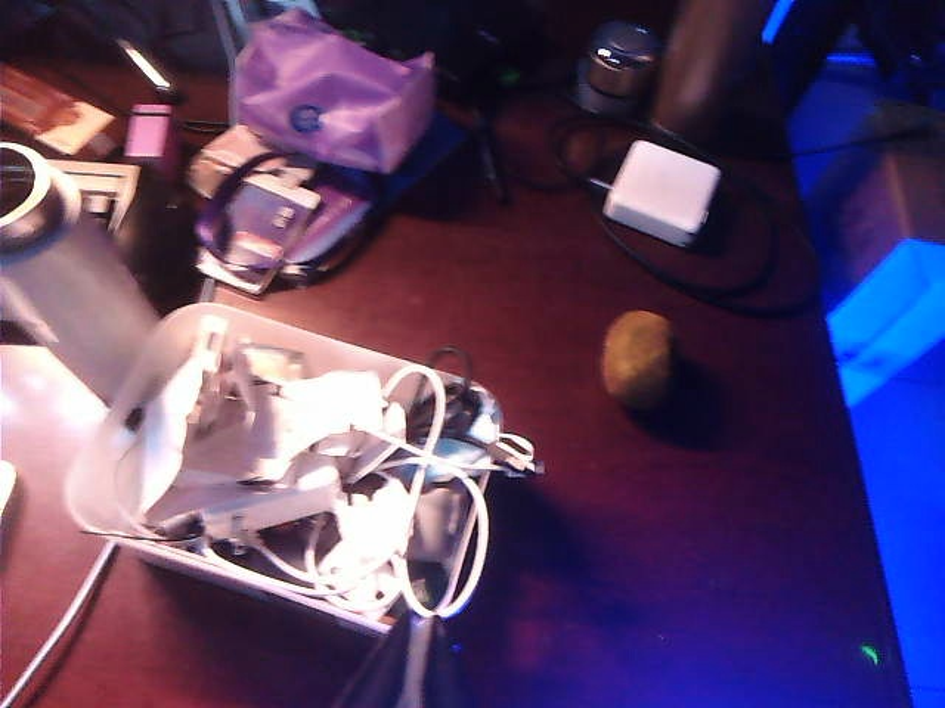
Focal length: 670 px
Where in the image do you see a kiwi, and how far from the camera (in cm)? Answer "not visible" if you can't see it.
Answer: column 638, row 359, 46.7 cm
Locate any box with one point. Answer "not visible" if you can't see it.
Answer: column 110, row 443
